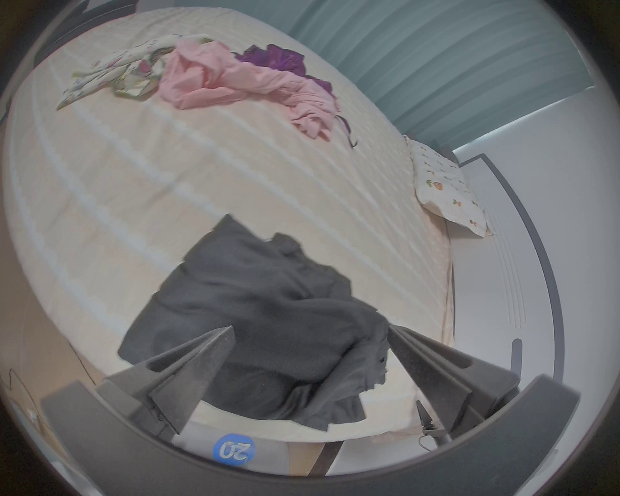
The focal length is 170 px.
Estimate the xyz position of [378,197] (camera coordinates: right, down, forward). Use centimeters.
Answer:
(17.4, -12.8, 39.6)

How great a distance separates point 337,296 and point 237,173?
0.21 m

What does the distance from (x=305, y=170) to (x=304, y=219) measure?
0.10 metres

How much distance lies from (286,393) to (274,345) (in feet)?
0.20

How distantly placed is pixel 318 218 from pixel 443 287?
2.082 feet

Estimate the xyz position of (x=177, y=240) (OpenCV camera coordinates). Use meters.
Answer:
(-0.134, -0.008, 0.144)

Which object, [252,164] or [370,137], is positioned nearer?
[252,164]

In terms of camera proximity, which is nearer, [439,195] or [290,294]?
[290,294]

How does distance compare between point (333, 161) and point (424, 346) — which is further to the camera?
point (333, 161)

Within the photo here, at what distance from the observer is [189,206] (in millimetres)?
158

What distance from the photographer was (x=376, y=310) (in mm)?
259

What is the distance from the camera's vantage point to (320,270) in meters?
0.21

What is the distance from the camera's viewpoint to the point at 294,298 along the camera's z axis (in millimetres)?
177

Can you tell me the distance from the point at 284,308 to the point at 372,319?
6.19 inches

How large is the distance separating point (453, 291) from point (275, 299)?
0.78 m

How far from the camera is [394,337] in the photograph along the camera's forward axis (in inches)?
3.16

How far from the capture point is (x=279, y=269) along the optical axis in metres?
0.17

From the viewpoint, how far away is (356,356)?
193mm

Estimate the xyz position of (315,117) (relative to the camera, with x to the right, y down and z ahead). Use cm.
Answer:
(1.2, -26.0, 28.2)

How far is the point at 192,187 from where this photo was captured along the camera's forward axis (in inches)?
6.47

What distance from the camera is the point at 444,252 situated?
652 millimetres

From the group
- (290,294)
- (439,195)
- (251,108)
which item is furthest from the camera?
(439,195)

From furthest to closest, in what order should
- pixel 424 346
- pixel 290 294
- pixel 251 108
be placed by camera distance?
pixel 251 108 → pixel 290 294 → pixel 424 346
